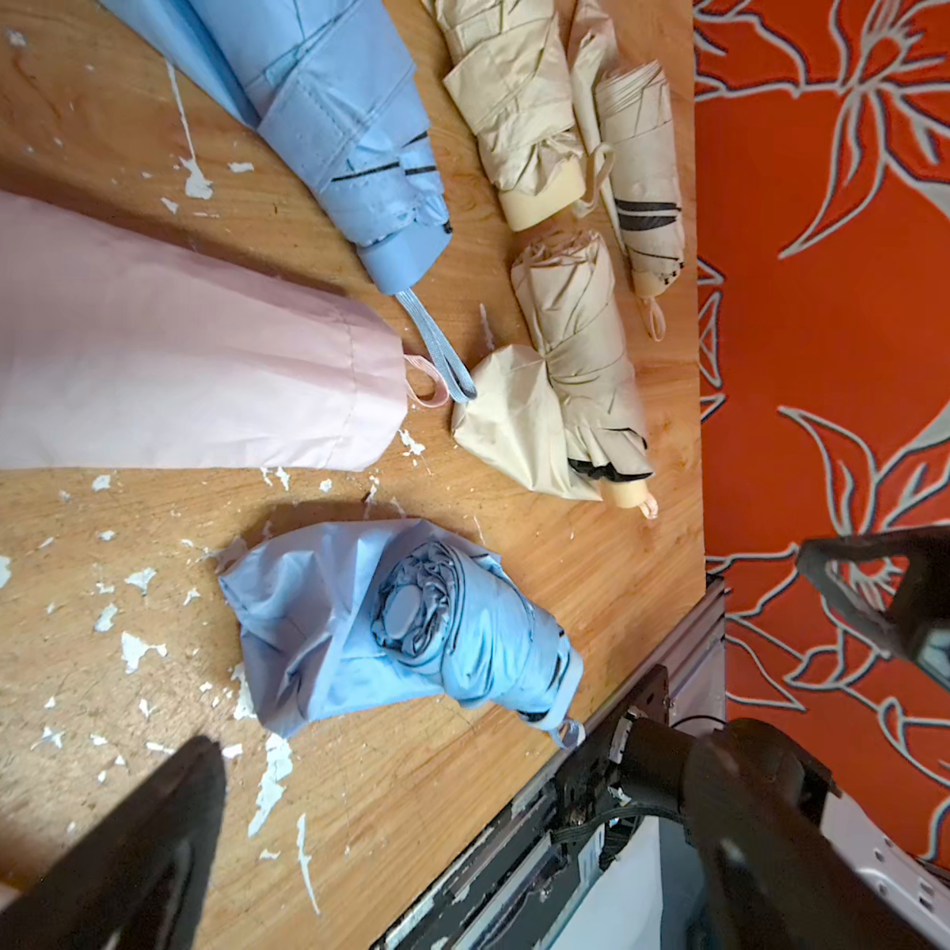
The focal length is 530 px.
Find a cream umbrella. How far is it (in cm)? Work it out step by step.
Pixel: (510, 77)
Opposite edges: (464, 117), (570, 88)
Size in the image = sqrt((570 - 464)^2 + (117 - 88)^2) = 110 px
Actual size: about 6.0 cm
Distance from the camera = focal length * actual size / size in the image = 530 * 6.0 / 110 = 28.9 cm
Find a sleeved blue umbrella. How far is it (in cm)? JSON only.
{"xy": [309, 67], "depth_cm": 18.8}
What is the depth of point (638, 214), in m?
0.42
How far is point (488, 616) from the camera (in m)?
0.25
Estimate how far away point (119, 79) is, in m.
0.18
